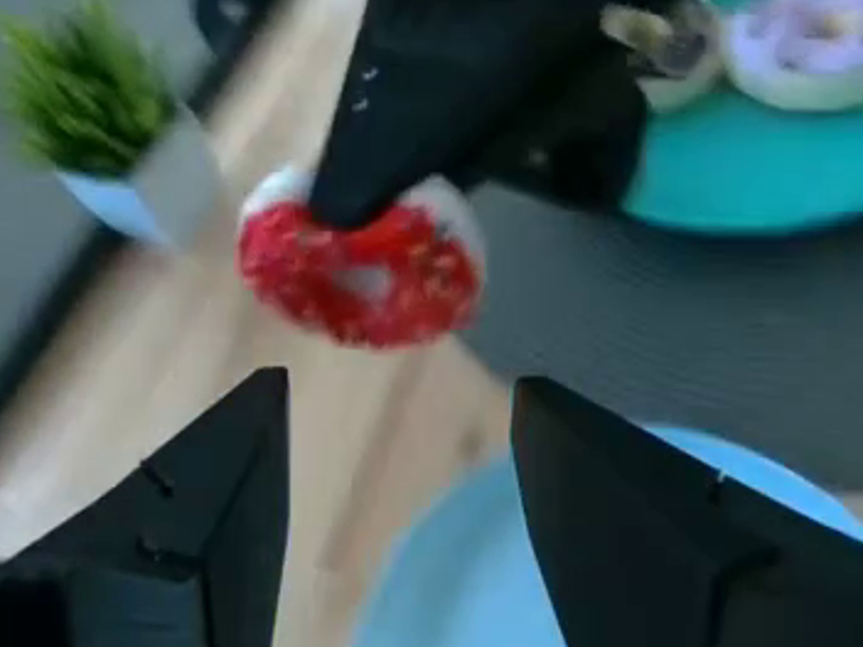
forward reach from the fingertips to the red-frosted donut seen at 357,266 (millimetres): 45
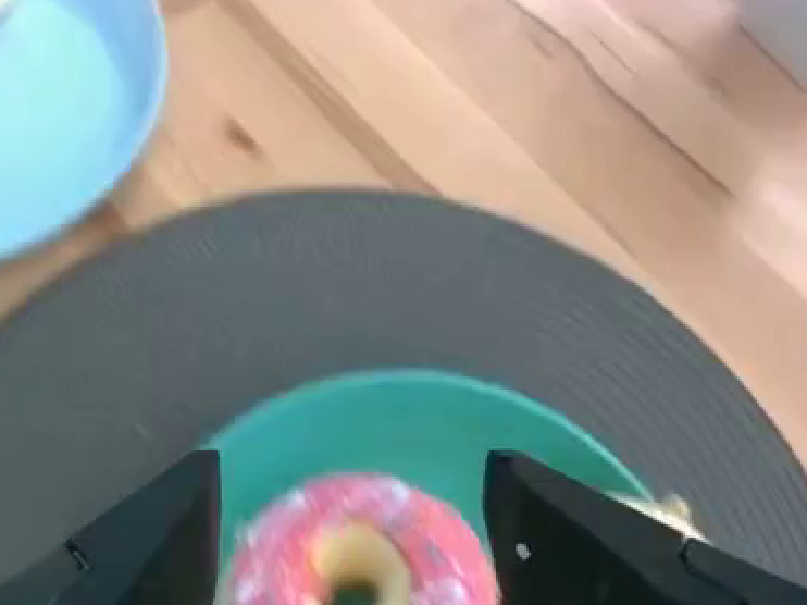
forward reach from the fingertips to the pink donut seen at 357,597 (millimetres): 85
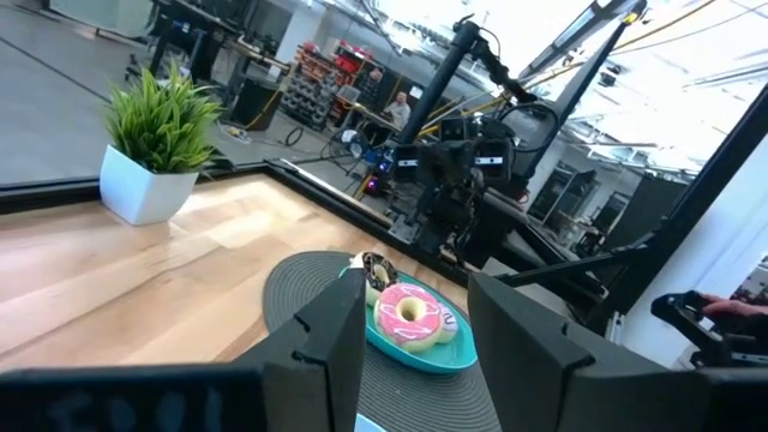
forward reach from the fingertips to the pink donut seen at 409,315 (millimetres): 324
